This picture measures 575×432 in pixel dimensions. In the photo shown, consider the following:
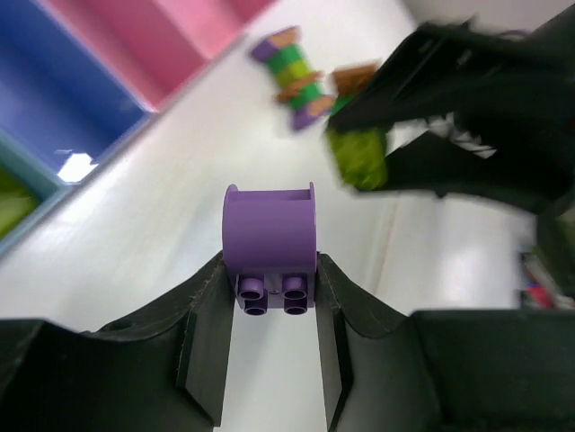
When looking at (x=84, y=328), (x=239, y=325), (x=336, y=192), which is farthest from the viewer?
(x=336, y=192)

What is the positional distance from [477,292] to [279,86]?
56.5cm

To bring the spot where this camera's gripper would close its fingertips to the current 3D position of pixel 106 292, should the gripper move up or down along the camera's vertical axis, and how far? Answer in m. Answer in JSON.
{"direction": "down", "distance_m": 0.040}

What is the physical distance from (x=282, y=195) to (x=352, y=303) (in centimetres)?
6.6

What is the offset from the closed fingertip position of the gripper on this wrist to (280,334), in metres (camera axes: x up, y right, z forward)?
(-0.106, -0.004, 0.223)

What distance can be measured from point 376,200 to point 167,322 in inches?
18.96

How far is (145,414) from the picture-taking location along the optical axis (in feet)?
0.21

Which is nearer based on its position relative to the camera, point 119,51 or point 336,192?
point 119,51

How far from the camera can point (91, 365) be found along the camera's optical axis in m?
0.05

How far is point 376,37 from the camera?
620 millimetres

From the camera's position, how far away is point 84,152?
27.3 cm

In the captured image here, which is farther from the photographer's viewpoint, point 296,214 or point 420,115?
point 420,115

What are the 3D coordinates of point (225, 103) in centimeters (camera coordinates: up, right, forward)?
(12.1, -7.0, 37.5)

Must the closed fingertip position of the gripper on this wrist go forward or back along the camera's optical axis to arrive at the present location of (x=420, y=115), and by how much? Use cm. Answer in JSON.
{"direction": "forward", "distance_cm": 3.9}

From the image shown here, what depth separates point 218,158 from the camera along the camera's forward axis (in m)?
0.36

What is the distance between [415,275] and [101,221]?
45.5 centimetres

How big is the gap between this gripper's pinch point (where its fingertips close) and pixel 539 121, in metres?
0.15

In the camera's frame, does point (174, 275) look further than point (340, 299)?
Yes

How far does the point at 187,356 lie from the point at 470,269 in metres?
0.73

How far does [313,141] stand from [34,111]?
29.8 centimetres

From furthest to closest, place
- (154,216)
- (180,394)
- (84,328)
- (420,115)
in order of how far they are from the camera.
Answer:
(154,216), (84,328), (420,115), (180,394)

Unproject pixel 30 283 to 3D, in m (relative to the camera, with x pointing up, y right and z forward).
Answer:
(-0.046, -0.179, 0.240)

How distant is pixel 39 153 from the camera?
0.25 meters

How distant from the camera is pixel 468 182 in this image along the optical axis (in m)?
0.21

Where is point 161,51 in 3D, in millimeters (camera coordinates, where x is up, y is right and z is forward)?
(139, -109, 295)

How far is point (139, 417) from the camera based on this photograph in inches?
2.40

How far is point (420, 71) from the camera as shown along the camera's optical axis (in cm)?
19.5
